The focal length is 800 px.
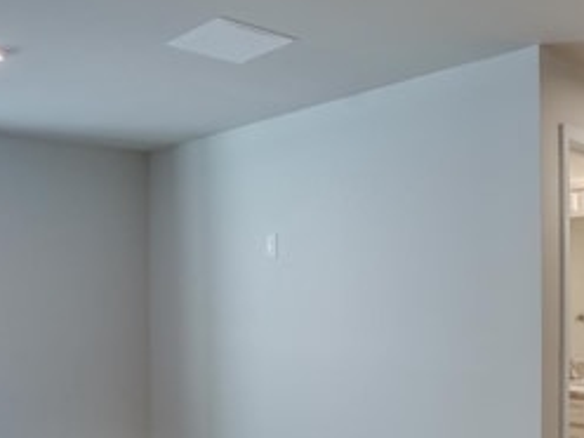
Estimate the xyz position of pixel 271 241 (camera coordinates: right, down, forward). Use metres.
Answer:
(-0.11, 0.13, 4.35)

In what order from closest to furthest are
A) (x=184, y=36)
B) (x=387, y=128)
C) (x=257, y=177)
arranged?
(x=184, y=36), (x=387, y=128), (x=257, y=177)

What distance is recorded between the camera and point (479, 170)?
3293 millimetres

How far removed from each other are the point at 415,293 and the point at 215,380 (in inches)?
66.7

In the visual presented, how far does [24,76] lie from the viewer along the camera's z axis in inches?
143

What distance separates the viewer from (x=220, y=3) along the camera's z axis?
108 inches

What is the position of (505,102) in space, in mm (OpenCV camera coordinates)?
(850, -455, 3217)

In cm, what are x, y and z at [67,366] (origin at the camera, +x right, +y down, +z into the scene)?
(-141, 93, 497)

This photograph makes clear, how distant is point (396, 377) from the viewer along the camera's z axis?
3.58 m

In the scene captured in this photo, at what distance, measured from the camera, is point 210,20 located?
290 cm

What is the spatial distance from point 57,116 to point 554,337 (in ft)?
9.33

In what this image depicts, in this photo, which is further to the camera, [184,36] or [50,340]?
[50,340]

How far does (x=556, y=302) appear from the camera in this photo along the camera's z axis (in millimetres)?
3087

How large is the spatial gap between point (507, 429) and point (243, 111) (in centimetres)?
214

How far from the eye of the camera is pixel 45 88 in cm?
382

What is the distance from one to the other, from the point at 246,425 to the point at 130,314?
4.18 ft

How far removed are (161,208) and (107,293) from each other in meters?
0.66

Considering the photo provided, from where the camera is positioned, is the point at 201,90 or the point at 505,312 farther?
the point at 201,90

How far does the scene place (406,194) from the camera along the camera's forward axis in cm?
360

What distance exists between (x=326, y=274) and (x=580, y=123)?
1.40 m

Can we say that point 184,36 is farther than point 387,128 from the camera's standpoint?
No

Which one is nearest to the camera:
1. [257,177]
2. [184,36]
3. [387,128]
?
[184,36]

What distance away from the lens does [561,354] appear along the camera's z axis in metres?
3.08
